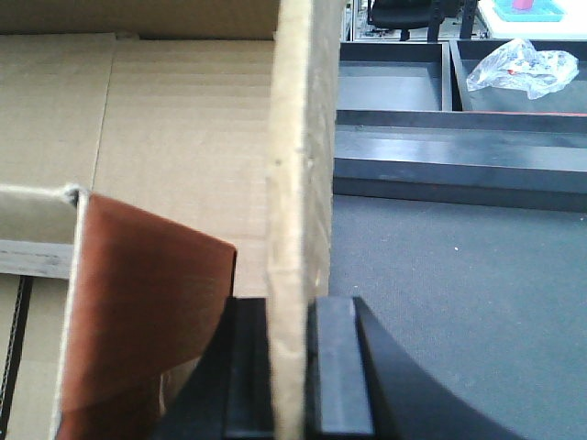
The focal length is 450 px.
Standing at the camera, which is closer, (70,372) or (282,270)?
(282,270)

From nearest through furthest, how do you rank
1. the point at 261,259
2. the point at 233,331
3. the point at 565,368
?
the point at 233,331 < the point at 261,259 < the point at 565,368

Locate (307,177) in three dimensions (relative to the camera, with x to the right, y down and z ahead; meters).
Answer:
(0.003, -0.005, 0.084)

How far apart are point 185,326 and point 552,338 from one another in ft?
1.766

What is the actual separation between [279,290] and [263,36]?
0.265 m

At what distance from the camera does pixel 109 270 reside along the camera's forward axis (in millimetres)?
113

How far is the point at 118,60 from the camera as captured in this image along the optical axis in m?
0.312

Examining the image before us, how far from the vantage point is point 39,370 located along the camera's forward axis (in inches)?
10.12

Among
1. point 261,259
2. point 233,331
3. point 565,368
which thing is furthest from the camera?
point 565,368

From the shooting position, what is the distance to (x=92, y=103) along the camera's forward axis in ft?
1.010

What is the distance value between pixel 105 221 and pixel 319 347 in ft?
0.205

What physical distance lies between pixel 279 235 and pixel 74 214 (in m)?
0.072

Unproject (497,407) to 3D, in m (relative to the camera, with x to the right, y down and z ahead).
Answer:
(0.226, 0.225, 0.508)

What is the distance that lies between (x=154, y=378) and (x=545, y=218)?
700 mm

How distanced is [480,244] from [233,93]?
51.0cm

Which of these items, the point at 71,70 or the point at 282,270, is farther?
the point at 71,70

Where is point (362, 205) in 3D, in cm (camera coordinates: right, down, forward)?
(11.3, 0.1, 74.6)

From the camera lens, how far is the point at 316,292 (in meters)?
0.099

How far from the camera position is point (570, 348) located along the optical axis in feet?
1.776

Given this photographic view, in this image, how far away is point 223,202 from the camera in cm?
28.0

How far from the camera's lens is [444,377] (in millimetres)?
543

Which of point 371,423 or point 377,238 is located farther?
point 377,238

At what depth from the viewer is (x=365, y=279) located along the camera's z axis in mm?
659
